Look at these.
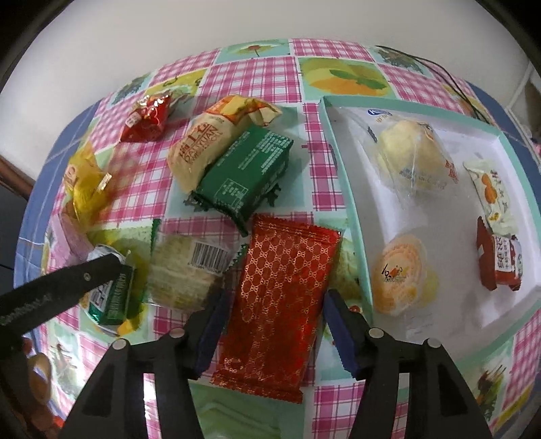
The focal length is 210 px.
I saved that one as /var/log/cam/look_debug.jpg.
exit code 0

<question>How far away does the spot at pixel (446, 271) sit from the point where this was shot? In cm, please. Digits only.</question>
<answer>12.2</answer>
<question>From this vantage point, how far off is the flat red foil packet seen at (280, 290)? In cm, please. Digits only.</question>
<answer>12.4</answer>
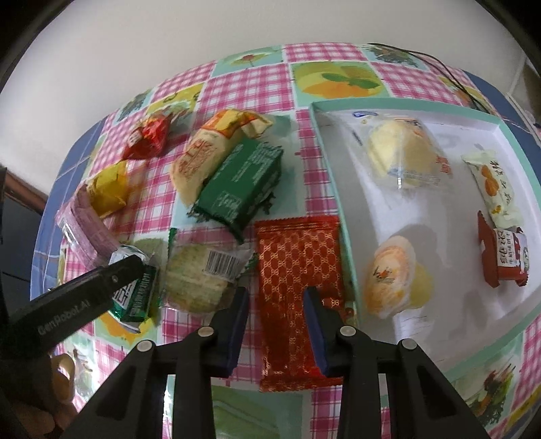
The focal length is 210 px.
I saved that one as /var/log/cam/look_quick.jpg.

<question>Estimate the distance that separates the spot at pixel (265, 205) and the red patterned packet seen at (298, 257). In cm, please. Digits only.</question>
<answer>5.5</answer>
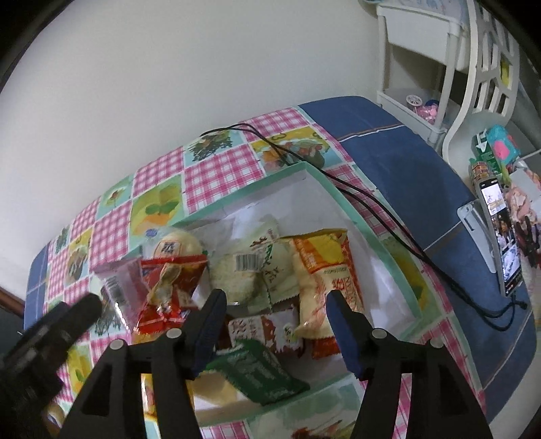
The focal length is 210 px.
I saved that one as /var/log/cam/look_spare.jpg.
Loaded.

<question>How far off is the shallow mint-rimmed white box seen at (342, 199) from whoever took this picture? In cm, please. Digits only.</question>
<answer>22.8</answer>
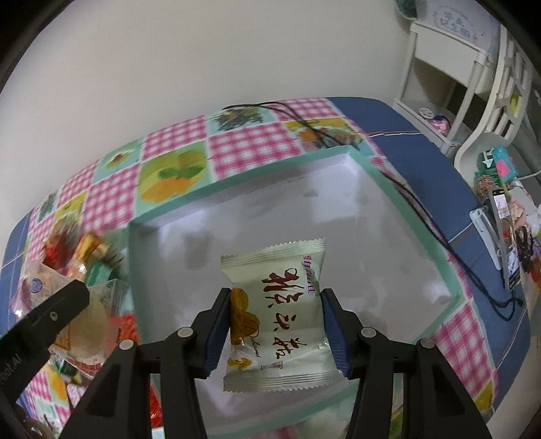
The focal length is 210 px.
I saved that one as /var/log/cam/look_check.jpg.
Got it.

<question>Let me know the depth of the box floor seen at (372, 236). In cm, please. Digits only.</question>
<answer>21.3</answer>
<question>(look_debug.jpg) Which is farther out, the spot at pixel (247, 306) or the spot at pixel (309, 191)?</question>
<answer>spot at pixel (309, 191)</answer>
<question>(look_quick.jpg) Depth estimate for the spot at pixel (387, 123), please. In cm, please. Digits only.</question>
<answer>10.9</answer>
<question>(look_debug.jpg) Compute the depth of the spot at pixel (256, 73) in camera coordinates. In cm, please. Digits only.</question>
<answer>20.5</answer>
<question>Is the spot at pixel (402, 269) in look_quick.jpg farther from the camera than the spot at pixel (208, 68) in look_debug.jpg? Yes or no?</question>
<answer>no</answer>
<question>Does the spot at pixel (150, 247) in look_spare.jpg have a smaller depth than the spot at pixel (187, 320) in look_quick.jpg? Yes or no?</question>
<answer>no</answer>
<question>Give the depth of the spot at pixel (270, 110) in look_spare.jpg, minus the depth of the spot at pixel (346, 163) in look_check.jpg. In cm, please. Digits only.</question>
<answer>13.7</answer>
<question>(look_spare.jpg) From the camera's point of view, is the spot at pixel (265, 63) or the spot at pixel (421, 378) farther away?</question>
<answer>spot at pixel (265, 63)</answer>
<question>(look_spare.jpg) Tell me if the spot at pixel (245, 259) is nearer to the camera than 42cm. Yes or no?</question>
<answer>yes</answer>
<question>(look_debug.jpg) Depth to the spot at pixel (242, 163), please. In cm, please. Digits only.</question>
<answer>13.8</answer>
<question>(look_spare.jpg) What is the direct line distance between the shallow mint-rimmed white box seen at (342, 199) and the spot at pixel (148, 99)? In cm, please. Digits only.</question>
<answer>40.0</answer>
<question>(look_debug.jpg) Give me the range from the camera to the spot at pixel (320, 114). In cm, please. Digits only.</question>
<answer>15.9</answer>
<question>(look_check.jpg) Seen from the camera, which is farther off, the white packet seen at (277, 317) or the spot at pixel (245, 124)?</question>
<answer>spot at pixel (245, 124)</answer>
